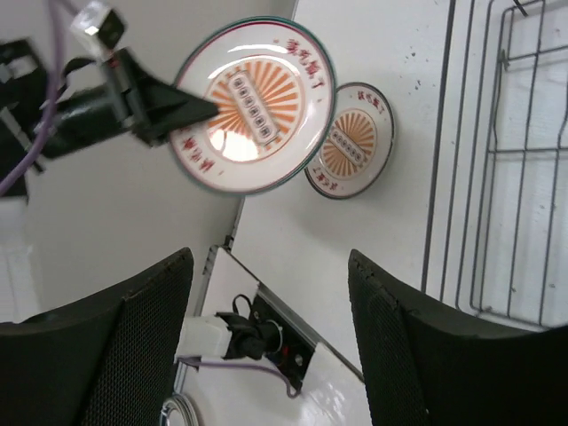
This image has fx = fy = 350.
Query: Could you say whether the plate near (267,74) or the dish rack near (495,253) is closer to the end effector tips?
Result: The plate
